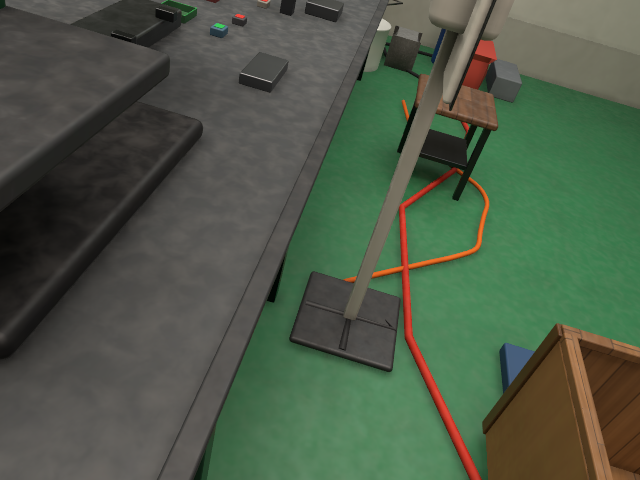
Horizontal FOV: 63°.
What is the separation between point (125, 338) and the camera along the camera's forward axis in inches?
31.08

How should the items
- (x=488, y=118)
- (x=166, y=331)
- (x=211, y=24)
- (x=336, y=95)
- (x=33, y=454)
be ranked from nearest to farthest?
(x=33, y=454) → (x=166, y=331) → (x=336, y=95) → (x=211, y=24) → (x=488, y=118)

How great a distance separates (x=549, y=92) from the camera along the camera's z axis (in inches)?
190.27

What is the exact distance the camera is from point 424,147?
2.952 metres

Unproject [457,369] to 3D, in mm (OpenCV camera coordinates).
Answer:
(531, 500, 2033)

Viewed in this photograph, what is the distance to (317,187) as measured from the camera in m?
2.790

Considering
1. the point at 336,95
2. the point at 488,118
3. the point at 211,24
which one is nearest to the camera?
the point at 336,95

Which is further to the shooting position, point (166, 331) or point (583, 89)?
point (583, 89)

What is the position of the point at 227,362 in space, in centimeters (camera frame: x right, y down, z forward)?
(-13.7, 18.1, 77.8)

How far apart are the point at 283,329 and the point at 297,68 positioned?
94.3cm

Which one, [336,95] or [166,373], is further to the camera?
[336,95]

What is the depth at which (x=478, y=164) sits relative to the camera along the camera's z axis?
3.406 meters

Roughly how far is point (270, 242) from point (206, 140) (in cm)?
39.8

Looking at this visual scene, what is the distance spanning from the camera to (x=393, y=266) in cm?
242.6

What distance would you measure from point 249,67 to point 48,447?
1203 mm

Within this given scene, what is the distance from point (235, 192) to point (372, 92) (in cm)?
302.8

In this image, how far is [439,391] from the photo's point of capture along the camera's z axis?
190.0 cm

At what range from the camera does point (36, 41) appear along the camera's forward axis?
2.497ft

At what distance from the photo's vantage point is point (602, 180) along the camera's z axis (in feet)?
11.911

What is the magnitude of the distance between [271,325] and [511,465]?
93.7cm

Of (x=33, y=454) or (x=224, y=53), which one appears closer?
(x=33, y=454)

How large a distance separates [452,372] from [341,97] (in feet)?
3.674

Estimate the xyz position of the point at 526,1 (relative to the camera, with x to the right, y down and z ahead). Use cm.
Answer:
(184.3, -212.8, 470.0)
